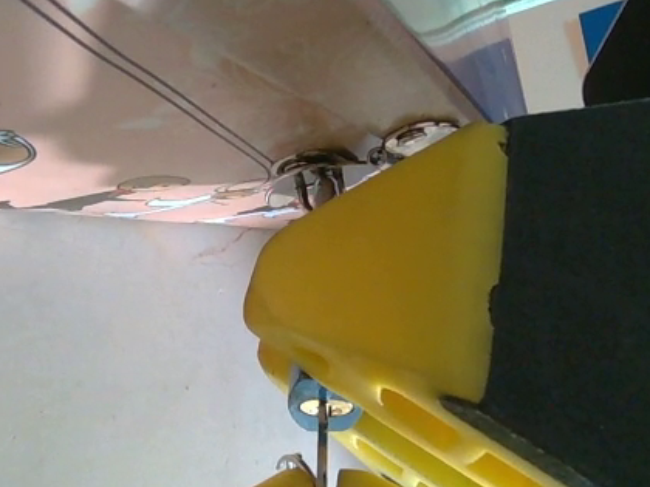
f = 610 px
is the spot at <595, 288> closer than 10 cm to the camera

yes

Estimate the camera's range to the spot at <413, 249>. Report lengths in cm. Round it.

7 cm

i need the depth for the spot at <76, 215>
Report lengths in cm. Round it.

13 cm

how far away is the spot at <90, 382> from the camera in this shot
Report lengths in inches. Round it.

5 in

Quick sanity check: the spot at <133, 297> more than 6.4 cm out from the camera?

yes

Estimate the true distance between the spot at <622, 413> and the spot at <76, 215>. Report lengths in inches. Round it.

4 in

